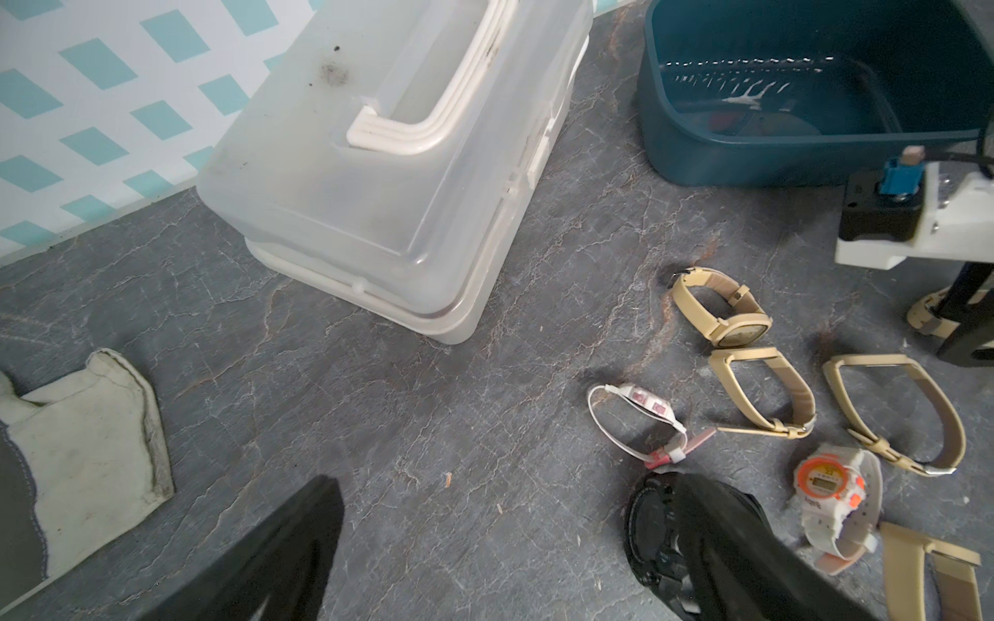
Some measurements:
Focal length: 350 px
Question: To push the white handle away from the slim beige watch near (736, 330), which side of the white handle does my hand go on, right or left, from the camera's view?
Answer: right

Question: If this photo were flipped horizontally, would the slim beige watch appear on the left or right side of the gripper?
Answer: left

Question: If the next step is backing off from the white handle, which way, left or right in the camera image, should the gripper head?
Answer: right

